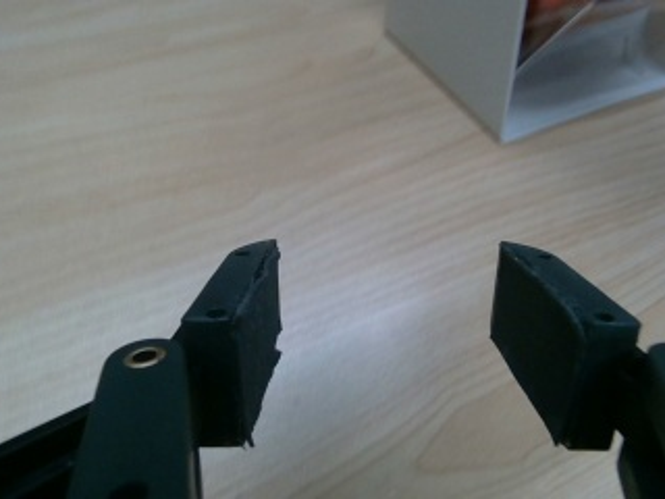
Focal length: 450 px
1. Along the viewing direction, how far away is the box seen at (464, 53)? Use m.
0.233 m
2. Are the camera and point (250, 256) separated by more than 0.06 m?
Yep
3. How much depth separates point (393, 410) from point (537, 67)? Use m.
0.119 m
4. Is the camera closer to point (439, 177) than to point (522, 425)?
Nope
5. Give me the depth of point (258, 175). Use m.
0.217 m
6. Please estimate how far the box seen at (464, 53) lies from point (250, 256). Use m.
0.195 m
